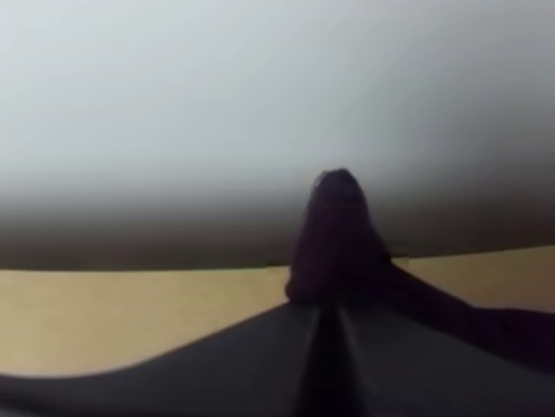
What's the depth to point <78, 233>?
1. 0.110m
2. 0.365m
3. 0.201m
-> 2
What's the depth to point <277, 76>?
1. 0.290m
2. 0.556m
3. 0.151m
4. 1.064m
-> 1
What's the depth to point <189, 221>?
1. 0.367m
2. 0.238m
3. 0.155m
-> 1
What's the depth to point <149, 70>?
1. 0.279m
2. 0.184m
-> 1
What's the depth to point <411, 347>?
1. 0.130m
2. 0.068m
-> 2
